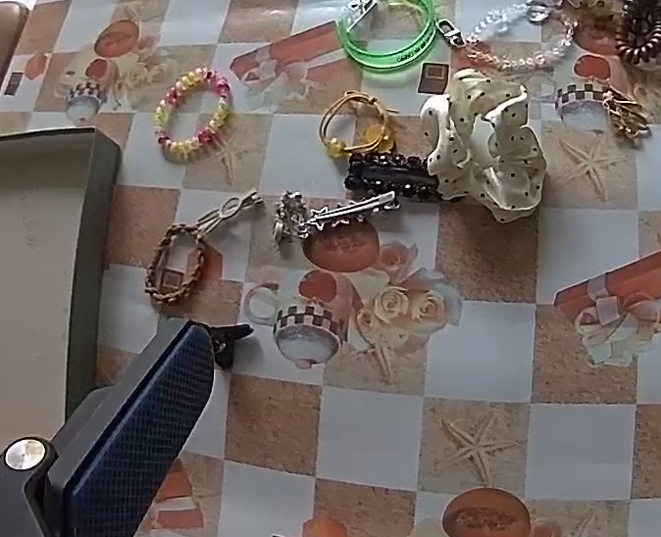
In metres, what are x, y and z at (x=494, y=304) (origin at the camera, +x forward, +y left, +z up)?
(0.374, -0.103, -0.024)

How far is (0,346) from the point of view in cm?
47.3

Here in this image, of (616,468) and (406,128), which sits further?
(406,128)

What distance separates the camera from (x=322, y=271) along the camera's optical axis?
41.1cm

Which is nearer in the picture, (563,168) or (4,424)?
(563,168)

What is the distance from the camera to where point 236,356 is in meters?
0.41

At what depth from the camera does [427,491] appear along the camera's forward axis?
36.3cm

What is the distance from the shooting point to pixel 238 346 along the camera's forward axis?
0.42 m

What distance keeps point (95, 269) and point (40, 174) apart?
11.8cm

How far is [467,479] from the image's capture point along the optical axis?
0.36 meters

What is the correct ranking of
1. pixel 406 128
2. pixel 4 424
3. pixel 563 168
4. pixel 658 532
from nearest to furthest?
pixel 658 532 < pixel 563 168 < pixel 406 128 < pixel 4 424

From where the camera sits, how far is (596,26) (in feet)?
1.27

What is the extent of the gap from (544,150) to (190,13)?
1.079 feet

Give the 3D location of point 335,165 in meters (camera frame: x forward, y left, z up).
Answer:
(0.423, -0.003, 0.073)

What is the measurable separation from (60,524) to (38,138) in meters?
0.47

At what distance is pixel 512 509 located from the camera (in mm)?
345

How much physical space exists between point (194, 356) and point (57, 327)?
1.291 ft

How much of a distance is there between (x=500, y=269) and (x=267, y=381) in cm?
17.2

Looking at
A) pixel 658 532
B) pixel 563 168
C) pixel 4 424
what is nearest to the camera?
pixel 658 532

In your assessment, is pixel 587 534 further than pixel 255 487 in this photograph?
No

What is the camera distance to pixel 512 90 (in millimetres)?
360

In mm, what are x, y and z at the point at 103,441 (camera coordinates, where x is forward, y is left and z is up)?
(93, 39, -30)

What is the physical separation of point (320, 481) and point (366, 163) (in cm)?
21.8
